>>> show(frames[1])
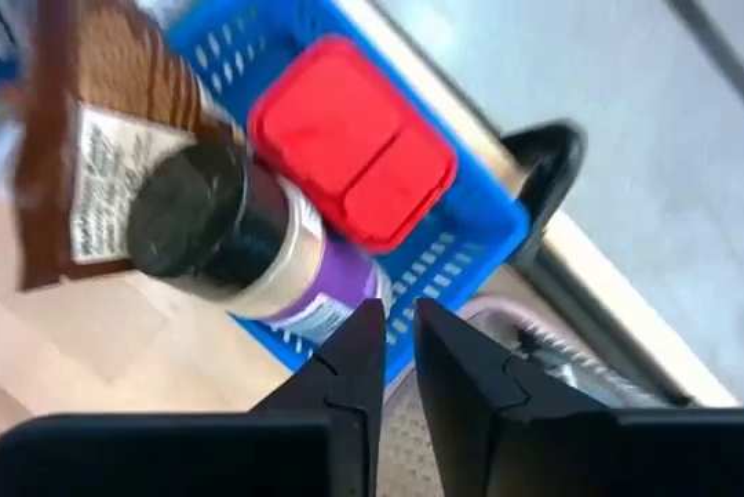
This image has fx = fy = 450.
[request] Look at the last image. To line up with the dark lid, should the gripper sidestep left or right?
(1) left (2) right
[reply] 1
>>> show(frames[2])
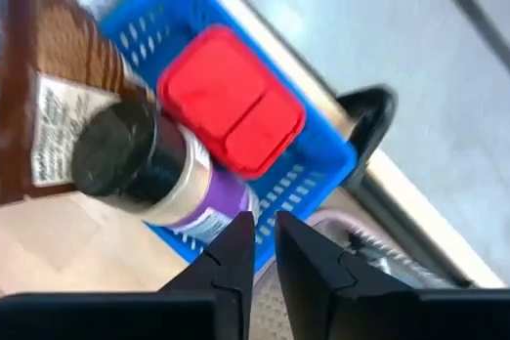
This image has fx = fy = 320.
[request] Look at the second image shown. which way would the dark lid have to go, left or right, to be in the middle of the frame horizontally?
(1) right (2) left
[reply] 1
